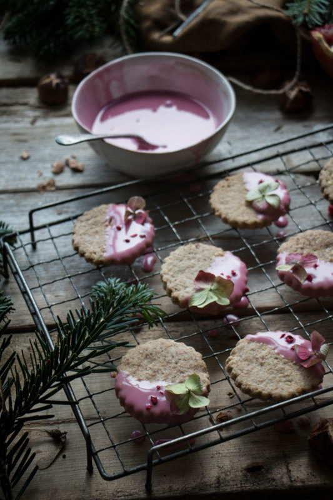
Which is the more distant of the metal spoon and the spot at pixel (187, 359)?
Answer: metal spoon
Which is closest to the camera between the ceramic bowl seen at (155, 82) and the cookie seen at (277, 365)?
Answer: cookie
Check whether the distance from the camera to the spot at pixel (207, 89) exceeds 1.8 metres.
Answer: No.
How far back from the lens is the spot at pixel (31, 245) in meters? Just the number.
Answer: 0.683
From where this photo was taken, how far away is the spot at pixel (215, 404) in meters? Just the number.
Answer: 0.591
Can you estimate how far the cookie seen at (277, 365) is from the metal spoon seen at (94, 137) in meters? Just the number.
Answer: 0.239
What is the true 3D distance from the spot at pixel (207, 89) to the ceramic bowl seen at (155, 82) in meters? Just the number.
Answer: 0.052
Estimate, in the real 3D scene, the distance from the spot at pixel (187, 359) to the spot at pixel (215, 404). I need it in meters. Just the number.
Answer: 0.041
